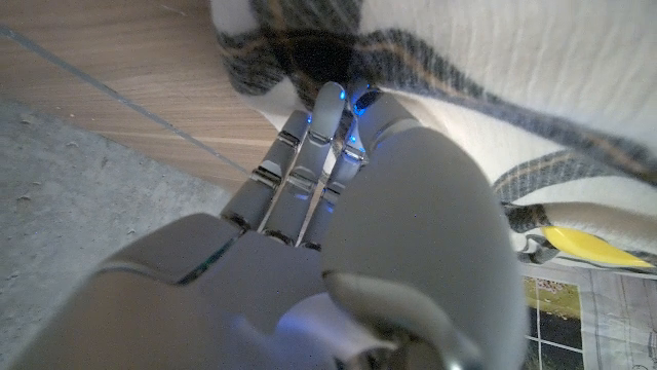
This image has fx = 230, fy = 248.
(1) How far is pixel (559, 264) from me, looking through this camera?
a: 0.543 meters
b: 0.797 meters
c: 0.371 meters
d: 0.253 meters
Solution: a
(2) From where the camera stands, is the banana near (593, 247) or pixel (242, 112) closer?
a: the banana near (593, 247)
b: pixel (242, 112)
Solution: b
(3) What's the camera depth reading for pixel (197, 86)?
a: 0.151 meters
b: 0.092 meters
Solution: a
